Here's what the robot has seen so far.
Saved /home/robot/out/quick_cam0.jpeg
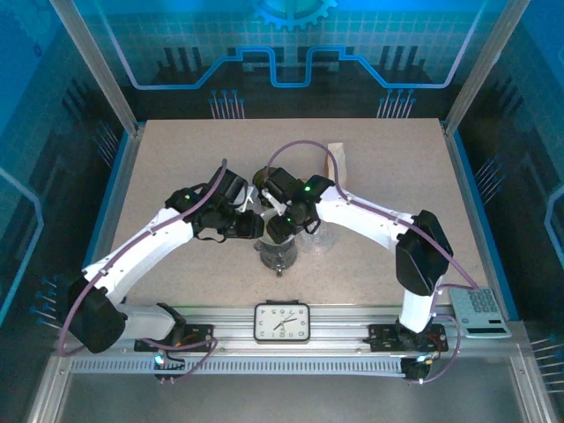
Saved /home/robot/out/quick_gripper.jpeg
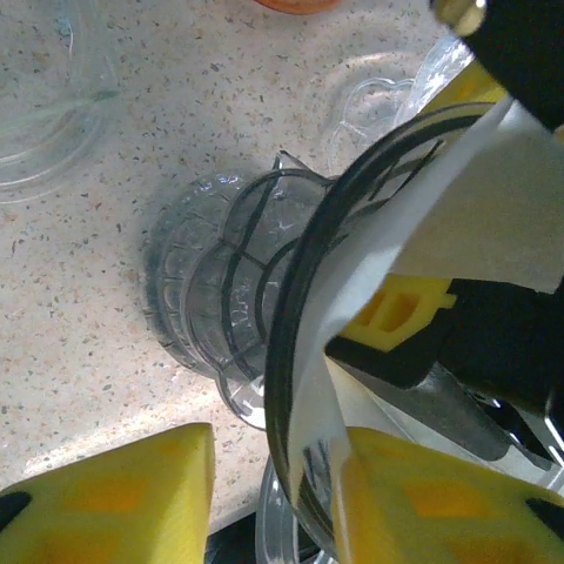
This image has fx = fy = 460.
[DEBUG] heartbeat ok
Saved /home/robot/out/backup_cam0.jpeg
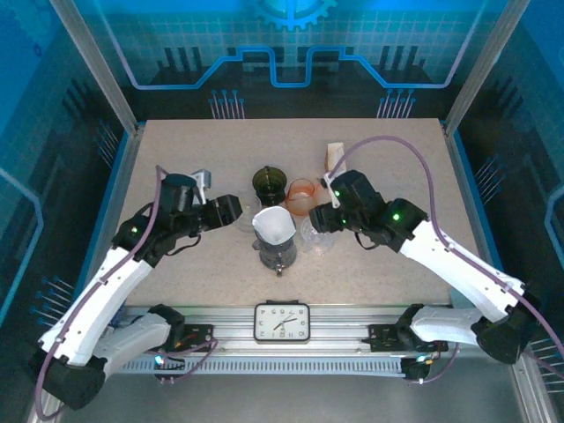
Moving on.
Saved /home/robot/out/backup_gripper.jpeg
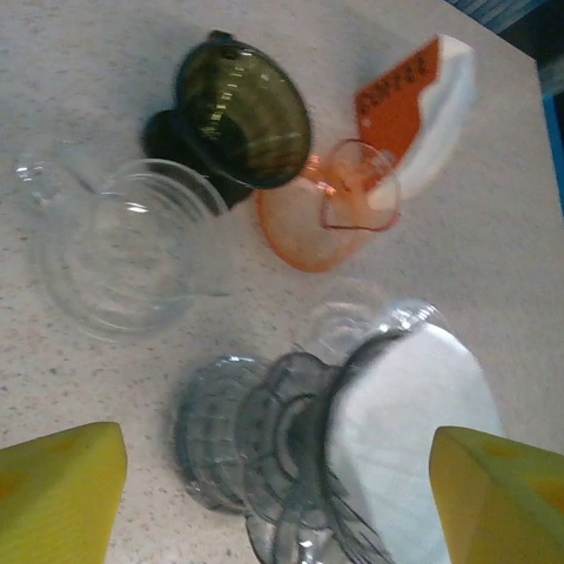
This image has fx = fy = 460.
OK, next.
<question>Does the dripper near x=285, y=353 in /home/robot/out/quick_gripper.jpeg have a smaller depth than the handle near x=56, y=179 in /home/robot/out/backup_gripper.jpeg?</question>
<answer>Yes.</answer>
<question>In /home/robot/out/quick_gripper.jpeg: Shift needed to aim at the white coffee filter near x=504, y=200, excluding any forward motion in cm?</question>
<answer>3.8 cm right, 5.0 cm up.</answer>
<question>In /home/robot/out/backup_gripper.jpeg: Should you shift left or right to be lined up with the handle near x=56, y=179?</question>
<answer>Left.</answer>
